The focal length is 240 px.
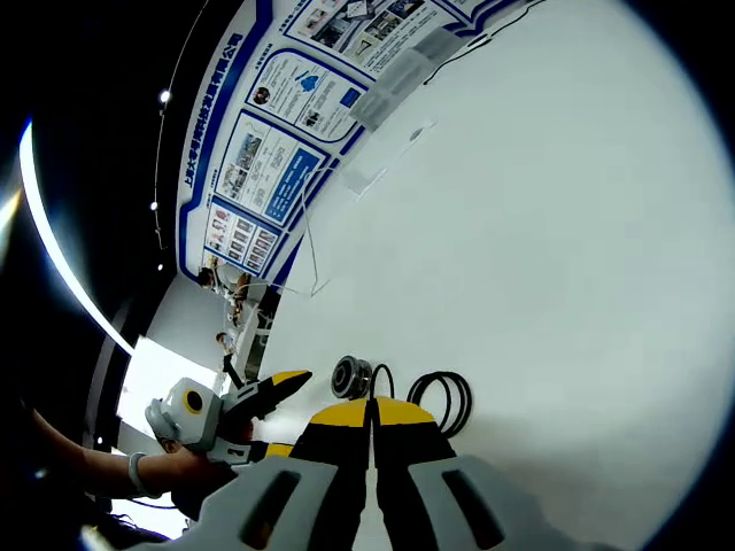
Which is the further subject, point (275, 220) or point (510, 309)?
point (275, 220)

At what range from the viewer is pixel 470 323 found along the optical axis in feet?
0.48

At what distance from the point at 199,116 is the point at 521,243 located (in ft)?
9.67

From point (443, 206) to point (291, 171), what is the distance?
2437 mm

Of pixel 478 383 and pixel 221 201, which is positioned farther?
pixel 221 201

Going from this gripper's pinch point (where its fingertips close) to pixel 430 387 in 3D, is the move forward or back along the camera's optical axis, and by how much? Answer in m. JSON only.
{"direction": "forward", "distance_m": 0.022}

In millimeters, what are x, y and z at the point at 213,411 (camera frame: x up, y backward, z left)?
(-140, -199, 175)

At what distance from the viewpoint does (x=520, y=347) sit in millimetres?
108

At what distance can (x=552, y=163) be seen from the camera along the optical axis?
128 millimetres

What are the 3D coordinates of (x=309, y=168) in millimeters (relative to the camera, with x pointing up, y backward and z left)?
(1166, -2194, 627)

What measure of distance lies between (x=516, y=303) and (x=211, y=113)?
9.289 ft

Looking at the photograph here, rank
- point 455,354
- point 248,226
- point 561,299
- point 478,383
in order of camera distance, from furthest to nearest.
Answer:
point 248,226
point 455,354
point 478,383
point 561,299

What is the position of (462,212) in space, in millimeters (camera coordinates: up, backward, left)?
(64, -201, -81)

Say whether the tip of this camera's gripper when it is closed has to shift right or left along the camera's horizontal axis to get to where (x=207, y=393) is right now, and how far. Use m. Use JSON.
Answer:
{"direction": "left", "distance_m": 0.187}

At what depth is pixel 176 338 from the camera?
11.132 feet

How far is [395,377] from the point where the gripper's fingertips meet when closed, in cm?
5.8

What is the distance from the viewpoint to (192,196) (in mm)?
2432

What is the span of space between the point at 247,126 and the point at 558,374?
2649mm

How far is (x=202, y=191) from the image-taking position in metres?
2.38

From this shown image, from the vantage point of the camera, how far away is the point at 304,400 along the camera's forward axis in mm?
298

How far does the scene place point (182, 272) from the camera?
12.282 ft

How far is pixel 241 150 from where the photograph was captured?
78.25 inches

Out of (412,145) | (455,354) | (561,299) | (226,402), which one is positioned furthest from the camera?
(412,145)

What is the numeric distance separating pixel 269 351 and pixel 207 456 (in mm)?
479

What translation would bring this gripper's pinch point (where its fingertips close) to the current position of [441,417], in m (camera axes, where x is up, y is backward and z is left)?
(-0.019, -0.003, -0.038)

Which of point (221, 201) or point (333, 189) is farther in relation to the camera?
point (221, 201)

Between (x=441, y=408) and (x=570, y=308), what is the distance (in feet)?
0.31
